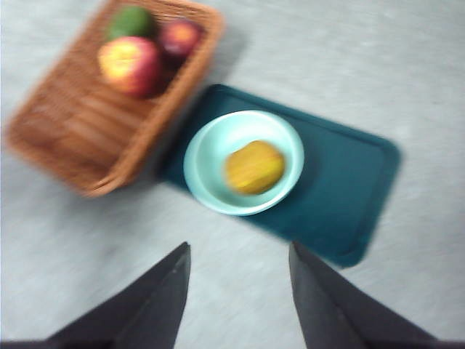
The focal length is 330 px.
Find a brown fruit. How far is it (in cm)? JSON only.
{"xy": [254, 167], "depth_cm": 35.2}
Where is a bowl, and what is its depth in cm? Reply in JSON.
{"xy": [211, 156], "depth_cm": 38.4}
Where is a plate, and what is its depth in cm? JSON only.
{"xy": [349, 189], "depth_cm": 37.3}
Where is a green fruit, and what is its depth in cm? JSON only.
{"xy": [131, 22], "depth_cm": 44.0}
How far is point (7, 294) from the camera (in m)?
0.395
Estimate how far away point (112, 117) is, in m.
0.461
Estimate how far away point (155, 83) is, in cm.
43.8
